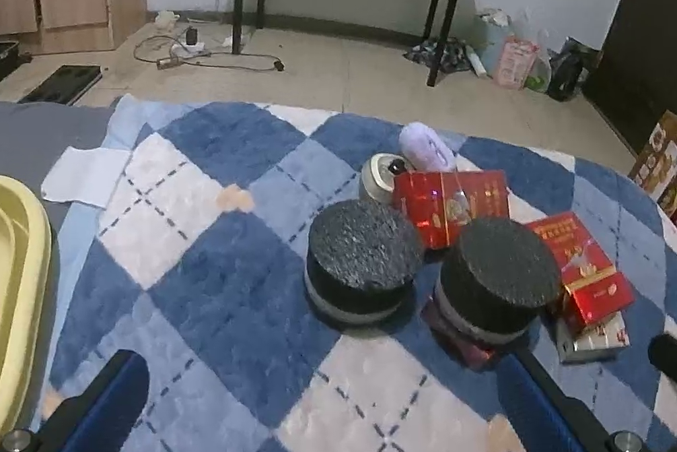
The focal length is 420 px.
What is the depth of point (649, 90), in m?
1.264
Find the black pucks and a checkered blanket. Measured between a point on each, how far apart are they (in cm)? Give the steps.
Black pucks: at (365, 245), depth: about 23.0 cm
Checkered blanket: at (259, 331), depth: about 24.1 cm
Gap in the image plane: about 7.9 cm
Depth gap = 24.1 - 23.0 = 1.1 cm
Distance = sqrt(gap in the image plane^2 + depth gap^2) = sqrt(7.9^2 + 1.1^2) = 8.0 cm
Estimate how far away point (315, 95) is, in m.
1.339
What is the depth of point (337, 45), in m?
1.653
